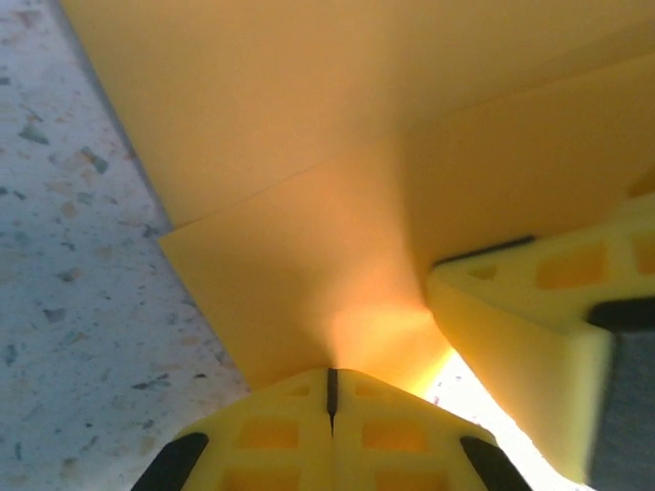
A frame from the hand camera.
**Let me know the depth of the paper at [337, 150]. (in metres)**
About 0.081 metres

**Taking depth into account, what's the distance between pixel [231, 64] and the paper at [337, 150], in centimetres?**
About 2.5 centimetres

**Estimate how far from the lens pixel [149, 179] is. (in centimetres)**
About 7.0 centimetres

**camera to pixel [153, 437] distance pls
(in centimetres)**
About 8.2 centimetres

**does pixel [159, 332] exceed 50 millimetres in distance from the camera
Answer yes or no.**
Yes

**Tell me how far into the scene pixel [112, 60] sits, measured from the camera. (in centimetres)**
About 6.3 centimetres

